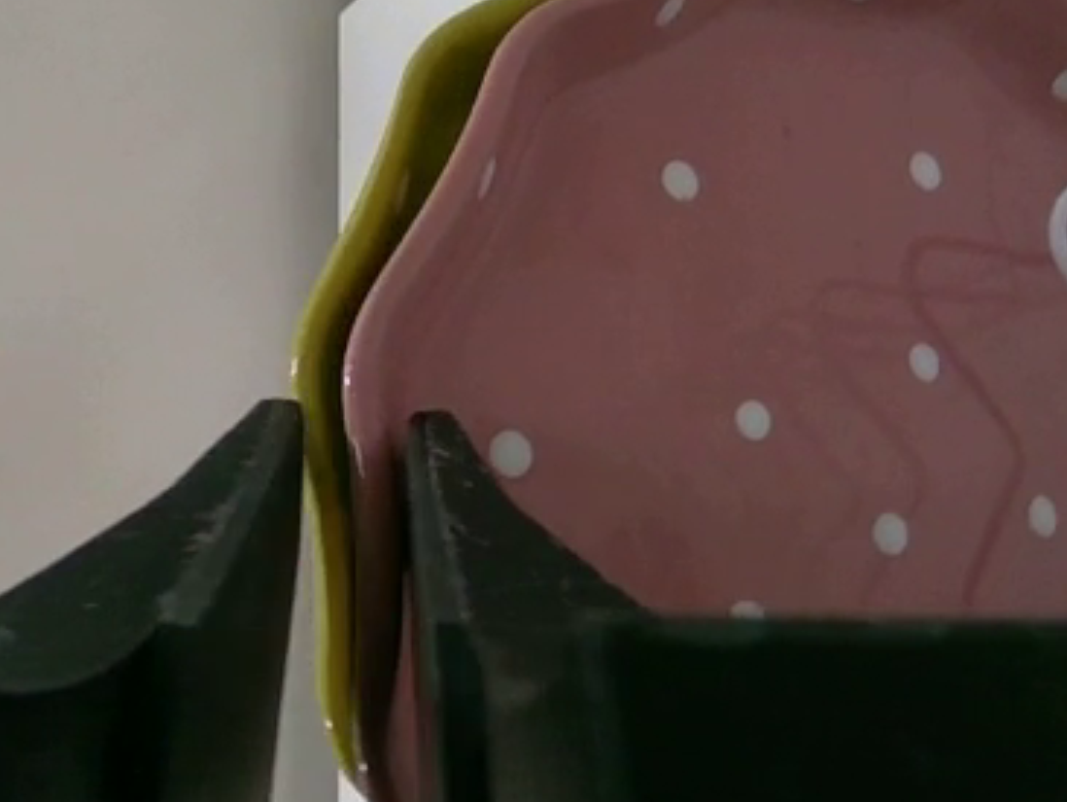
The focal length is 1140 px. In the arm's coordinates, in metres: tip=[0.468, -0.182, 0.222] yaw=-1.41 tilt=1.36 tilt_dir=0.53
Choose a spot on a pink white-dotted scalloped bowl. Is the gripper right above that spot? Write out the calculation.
Pink white-dotted scalloped bowl: at (843, 371)
Spot straight below the gripper: (482, 438)
Gap right in the picture ~ 0.015 m
Gap up in the picture ~ 0.013 m
Picture right, in the arm's axes = (cos(yaw), sin(yaw)) = (cos(-1.41), sin(-1.41)) = (0.160, -0.987)
Picture up, in the arm's axes = (-sin(yaw), cos(yaw)) = (0.987, 0.160)
Move = gap right * picture right + gap up * picture up = 0.015 * (0.160, -0.987) + 0.013 * (0.987, 0.160) = (0.015, -0.013) m
Goal = tip + move = (0.468, -0.182) + (0.015, -0.013) = (0.483, -0.195) m
Distance to move = sqrt(0.015**2 + (-0.013)**2) = 0.01985 m
Lined up (within 0.02 m)? 0.01985 < 0.02, so yes
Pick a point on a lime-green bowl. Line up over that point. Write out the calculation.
Lime-green bowl: at (377, 205)
Spot straight below the gripper: (482, 438)
Gap right in the picture ~ 0.001 m
Gap up in the picture ~ 0.030 m
Picture right, in the arm's axes = (cos(yaw), sin(yaw)) = (cos(-1.41), sin(-1.41)) = (0.160, -0.987)
Picture up, in the arm's axes = (-sin(yaw), cos(yaw)) = (0.987, 0.160)
Move = gap right * picture right + gap up * picture up = 0.001 * (0.160, -0.987) + 0.030 * (0.987, 0.160) = (0.030, 0.004) m
Goal = tip + move = (0.468, -0.182) + (0.030, 0.004) = (0.498, -0.178) m
Distance to move = sqrt(0.030**2 + 0.004**2) = 0.030 m
Lined up before the move (within 0.02 m)? 0.030 >= 0.02, so no
